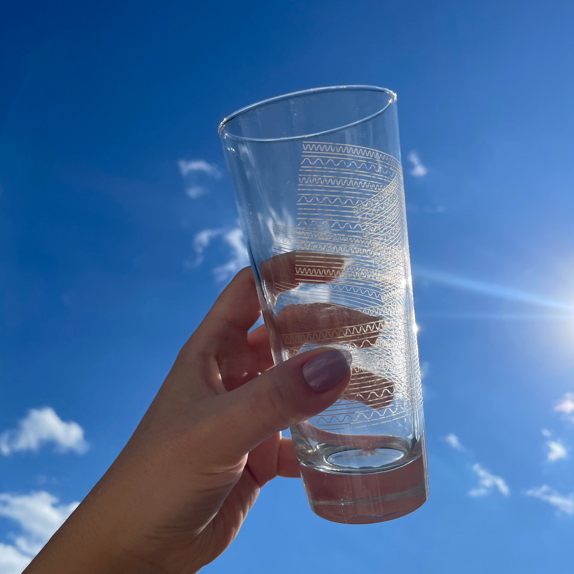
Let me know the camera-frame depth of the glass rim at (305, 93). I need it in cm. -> 24.6cm
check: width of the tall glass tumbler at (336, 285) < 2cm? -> Nope
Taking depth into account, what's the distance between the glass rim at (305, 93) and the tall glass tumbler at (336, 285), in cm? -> 7.1cm
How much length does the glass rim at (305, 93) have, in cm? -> 6.6cm
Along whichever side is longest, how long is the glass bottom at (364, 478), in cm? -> 4.8cm
